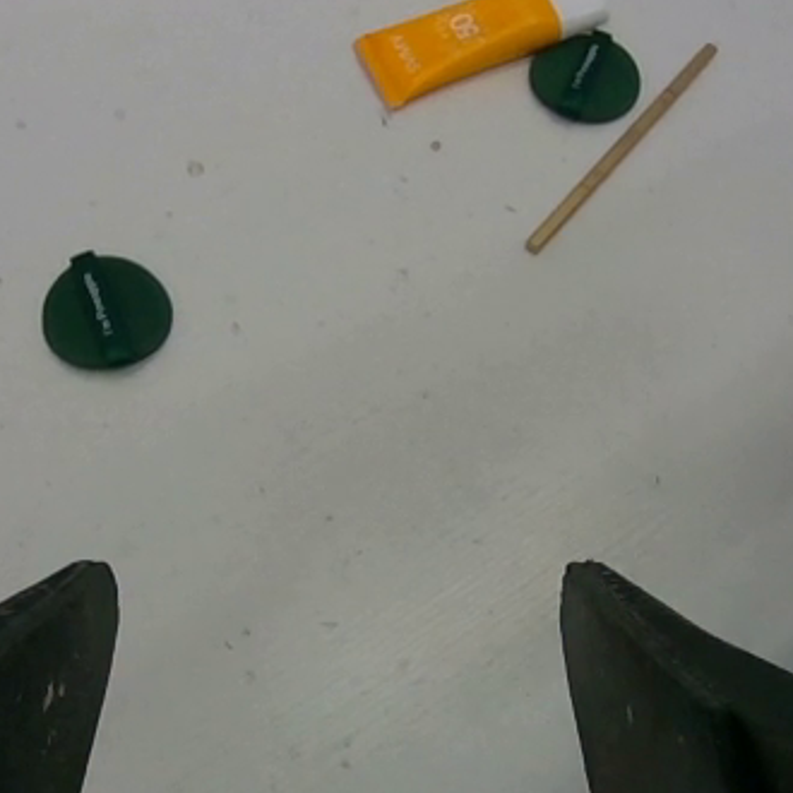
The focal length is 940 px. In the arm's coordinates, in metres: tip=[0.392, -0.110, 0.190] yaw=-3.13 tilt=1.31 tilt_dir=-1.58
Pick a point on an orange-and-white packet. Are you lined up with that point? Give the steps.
Orange-and-white packet: at (486, 32)
Spot straight below the gripper: (334, 753)
Offset right in the image ≈ 0.067 m
Offset up in the image ≈ 0.316 m
Image right, in the arm's axes = (cos(yaw), sin(yaw)) = (cos(-3.13), sin(-3.13)) = (-1.000, -0.012)
Image up, in the arm's axes = (-sin(yaw), cos(yaw)) = (0.012, -1.000)
Move = offset right × image right + offset up × image up = 0.067 × (-1.000, -0.012) + 0.316 × (0.012, -1.000) = (-0.063, -0.317) m
Target = tip + move = (0.392, -0.110) + (-0.063, -0.317) = (0.329, -0.427) m
Length of the move = √((-0.063)² + (-0.317)²) = 0.323 m
Lined up (within 0.02 m)? 0.323 ≥ 0.02, so no
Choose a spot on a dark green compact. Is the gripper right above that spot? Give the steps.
Dark green compact: at (106, 308)
Spot straight below the gripper: (334, 753)
Offset right in the image ≈ -0.092 m
Offset up in the image ≈ 0.168 m
Image right, in the arm's axes = (cos(yaw), sin(yaw)) = (cos(-3.13), sin(-3.13)) = (-1.000, -0.012)
Image up, in the arm's axes = (-sin(yaw), cos(yaw)) = (0.012, -1.000)
Move = offset right × image right + offset up × image up = -0.092 × (-1.000, -0.012) + 0.168 × (0.012, -1.000) = (0.094, -0.167) m
Target = tip + move = (0.392, -0.110) + (0.094, -0.167) = (0.486, -0.277) m
Length of the move = √(0.094² + (-0.167)²) = 0.192 m
Lined up (within 0.02 m)? 0.192 ≥ 0.02, so no
